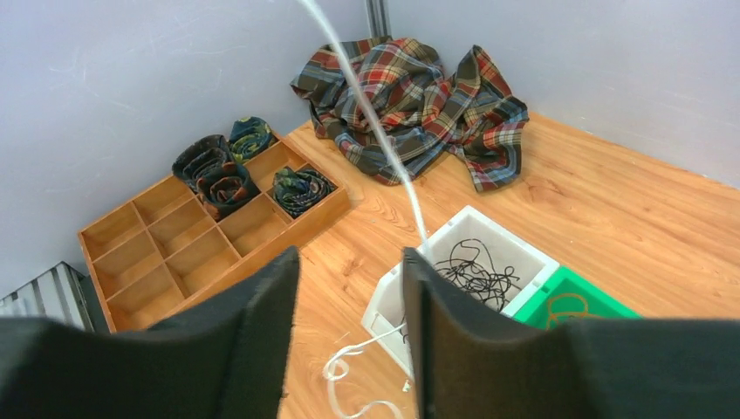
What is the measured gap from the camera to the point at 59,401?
0.036 m

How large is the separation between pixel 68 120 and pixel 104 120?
0.140 feet

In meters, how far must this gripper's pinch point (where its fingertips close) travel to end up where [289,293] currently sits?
0.033

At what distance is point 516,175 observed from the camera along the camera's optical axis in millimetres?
546

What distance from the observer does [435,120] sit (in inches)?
23.69

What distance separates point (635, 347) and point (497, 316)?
0.050 m

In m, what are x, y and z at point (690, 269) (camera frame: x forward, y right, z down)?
(0.428, 0.374, 0.071)

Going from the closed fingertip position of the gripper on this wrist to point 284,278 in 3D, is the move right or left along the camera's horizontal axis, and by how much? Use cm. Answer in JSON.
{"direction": "left", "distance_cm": 2.0}

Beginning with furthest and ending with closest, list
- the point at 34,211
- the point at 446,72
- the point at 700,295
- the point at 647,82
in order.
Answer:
the point at 446,72, the point at 34,211, the point at 647,82, the point at 700,295

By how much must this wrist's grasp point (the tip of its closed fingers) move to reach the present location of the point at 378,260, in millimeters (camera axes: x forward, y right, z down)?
(361, 22, 53)

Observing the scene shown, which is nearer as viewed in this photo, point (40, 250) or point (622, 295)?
point (622, 295)

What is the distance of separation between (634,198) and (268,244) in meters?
0.497

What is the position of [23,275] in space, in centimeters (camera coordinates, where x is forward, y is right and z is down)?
(58.6, -54.0, 10.7)

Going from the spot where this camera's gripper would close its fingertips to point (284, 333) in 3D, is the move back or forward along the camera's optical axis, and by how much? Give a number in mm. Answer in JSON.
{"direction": "back", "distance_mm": 33}

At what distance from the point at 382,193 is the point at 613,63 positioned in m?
0.365

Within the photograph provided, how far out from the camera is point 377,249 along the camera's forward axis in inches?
20.54

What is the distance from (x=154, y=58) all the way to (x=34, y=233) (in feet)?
1.062

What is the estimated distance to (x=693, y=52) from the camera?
17.08 inches

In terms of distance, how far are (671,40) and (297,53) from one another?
0.570m

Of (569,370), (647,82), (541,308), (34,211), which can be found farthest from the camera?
(34,211)

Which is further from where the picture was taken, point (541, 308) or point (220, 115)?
point (220, 115)

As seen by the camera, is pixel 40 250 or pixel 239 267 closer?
pixel 239 267

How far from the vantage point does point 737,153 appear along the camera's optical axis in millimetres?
461

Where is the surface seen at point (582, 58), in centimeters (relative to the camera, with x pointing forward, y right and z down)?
(53.2, 30.9, -21.3)

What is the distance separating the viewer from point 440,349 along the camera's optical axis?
7.3 cm

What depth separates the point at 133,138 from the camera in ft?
1.942

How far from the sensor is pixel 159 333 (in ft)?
0.206
